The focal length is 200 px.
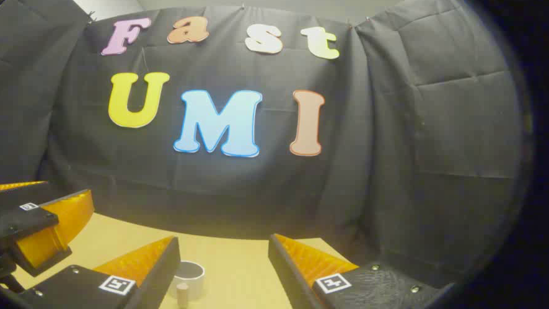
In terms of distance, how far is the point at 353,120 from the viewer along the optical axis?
2.819 ft

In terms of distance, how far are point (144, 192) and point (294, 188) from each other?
629 mm

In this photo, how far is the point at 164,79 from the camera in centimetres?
74.7

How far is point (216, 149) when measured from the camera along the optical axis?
0.761 meters

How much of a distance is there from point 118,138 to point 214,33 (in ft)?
2.525

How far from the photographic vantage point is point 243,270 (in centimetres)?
46.7

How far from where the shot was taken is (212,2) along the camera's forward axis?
3.599ft

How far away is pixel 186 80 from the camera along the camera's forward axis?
2.525 ft

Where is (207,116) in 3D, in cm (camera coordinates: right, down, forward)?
(-27.1, -17.8, 76.7)

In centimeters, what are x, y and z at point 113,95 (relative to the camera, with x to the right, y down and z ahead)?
(-74.8, -32.0, 68.0)

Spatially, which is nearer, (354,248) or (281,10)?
(354,248)

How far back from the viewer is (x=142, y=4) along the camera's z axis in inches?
42.33

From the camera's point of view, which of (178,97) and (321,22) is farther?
(321,22)

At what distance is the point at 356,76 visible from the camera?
2.917 feet

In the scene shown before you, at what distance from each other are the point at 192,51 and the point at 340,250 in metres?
1.301

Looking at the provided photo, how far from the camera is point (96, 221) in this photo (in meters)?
0.476

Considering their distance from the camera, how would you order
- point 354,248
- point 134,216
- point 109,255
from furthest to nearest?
point 354,248
point 134,216
point 109,255

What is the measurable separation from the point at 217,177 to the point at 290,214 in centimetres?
35.1

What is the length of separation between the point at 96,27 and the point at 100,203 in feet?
4.131

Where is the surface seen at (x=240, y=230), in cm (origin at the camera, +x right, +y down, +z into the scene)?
(-12.6, 35.3, 75.4)

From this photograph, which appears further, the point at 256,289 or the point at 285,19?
the point at 285,19

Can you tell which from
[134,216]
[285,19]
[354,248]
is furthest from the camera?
[285,19]

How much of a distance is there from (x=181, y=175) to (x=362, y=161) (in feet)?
2.566
